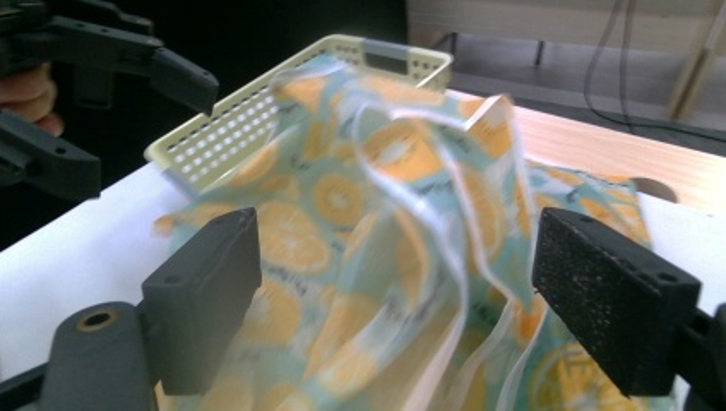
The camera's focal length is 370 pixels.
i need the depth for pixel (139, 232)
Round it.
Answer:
Roughly 17 in.
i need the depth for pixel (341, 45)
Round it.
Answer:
Roughly 20 in.
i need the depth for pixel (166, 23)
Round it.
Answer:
Roughly 31 in.
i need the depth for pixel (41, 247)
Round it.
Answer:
Roughly 19 in.
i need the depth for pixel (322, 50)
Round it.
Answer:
Roughly 20 in.
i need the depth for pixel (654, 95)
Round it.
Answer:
Roughly 54 in.
